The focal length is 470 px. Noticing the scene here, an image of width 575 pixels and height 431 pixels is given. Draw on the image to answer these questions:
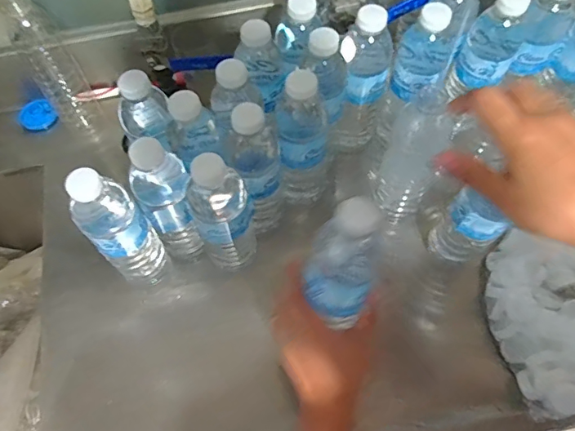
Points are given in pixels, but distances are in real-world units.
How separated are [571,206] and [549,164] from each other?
3.1cm

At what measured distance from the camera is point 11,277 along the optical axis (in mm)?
756

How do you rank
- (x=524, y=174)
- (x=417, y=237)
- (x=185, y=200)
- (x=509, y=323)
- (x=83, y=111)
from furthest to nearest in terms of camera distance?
(x=83, y=111)
(x=417, y=237)
(x=509, y=323)
(x=185, y=200)
(x=524, y=174)

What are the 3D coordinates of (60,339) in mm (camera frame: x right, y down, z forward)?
(-280, 153, 553)

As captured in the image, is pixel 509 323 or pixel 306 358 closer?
pixel 306 358

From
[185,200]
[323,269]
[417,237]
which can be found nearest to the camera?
[323,269]

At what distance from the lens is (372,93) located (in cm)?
57.6

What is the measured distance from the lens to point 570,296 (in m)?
0.55

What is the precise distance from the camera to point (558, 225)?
320mm

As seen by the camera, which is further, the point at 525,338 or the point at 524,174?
the point at 525,338

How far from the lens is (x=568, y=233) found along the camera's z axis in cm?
31.9

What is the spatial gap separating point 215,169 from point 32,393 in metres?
0.36

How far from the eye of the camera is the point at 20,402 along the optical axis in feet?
1.59

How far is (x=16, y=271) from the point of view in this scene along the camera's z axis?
772mm

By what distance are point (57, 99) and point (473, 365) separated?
26.72 inches

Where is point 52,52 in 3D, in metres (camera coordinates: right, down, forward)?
(-0.320, -0.221, 0.631)

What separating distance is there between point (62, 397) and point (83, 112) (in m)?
0.41

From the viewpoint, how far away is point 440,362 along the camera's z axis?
62.9cm

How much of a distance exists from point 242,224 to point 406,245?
0.25m

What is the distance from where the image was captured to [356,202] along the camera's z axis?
0.37 meters

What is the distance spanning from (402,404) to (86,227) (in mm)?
478

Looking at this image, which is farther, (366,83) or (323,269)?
(366,83)

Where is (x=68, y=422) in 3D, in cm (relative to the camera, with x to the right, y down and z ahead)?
(-25.3, 23.9, 51.5)
